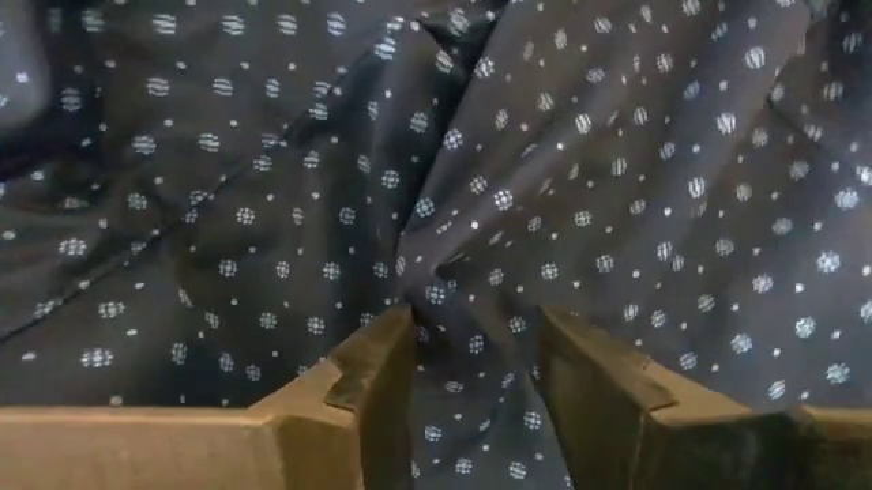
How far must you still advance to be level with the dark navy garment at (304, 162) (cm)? 2.4
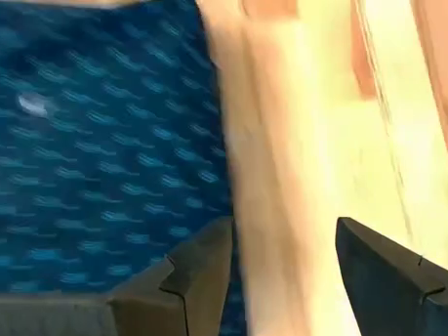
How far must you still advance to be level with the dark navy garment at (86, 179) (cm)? 7.5
